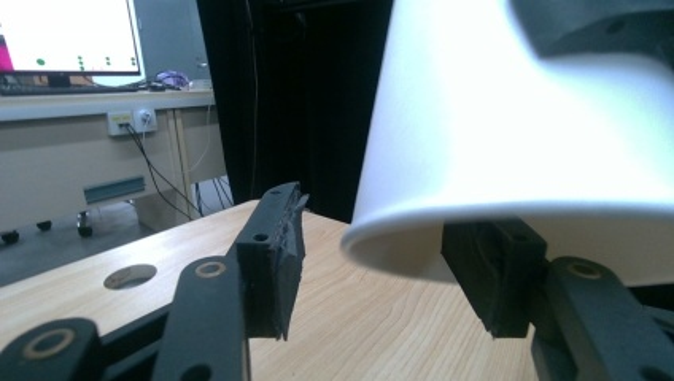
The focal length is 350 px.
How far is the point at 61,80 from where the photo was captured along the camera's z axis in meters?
1.504

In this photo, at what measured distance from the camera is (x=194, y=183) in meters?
1.634

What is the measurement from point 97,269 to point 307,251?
23.5 centimetres

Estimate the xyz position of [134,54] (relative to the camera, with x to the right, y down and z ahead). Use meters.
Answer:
(-1.005, -0.675, 1.695)

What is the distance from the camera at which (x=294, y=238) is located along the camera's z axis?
0.305 ft

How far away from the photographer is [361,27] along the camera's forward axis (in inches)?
43.38

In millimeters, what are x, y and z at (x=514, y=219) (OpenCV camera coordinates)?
(41, 7, 80)

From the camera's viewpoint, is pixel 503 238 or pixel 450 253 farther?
pixel 450 253

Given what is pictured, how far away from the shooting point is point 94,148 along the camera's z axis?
1292 mm

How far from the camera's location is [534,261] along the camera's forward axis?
7.1 cm

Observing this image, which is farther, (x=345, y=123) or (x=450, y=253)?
(x=345, y=123)

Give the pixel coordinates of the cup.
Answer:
[509, 159]

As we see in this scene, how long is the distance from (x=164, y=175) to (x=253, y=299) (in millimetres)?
1620

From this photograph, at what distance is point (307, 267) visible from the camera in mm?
385

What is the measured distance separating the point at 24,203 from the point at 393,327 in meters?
1.426

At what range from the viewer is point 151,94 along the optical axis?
55.02 inches

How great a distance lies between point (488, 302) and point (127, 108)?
5.096 ft

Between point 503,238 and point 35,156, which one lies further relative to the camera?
point 35,156
